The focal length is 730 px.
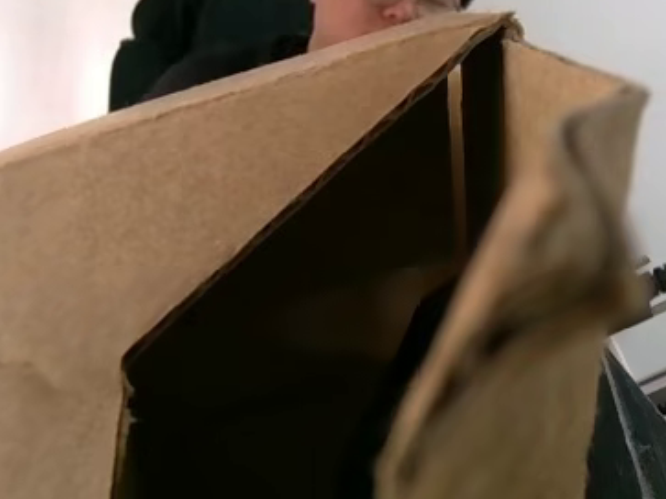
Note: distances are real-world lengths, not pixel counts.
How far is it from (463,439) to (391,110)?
2.8 centimetres

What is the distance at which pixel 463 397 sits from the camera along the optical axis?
54 millimetres

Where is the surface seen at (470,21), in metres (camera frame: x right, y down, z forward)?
(0.013, -0.022, 0.068)

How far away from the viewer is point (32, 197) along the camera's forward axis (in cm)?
6.6

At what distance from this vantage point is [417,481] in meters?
0.053

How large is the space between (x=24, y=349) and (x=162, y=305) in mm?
13

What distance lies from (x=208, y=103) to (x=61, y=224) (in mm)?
16

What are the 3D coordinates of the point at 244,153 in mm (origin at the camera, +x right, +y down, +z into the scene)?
(-7, -8, 62)

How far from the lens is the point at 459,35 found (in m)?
0.064

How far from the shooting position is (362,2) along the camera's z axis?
0.887 meters

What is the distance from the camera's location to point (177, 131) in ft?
0.209

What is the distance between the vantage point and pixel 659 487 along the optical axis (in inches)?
2.66

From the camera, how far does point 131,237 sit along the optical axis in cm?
6.3

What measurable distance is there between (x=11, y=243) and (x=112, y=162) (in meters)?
0.011

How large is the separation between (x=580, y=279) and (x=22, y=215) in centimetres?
4.8

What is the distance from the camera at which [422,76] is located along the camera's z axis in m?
0.063

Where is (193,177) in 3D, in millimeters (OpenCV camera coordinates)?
(-12, -6, 62)
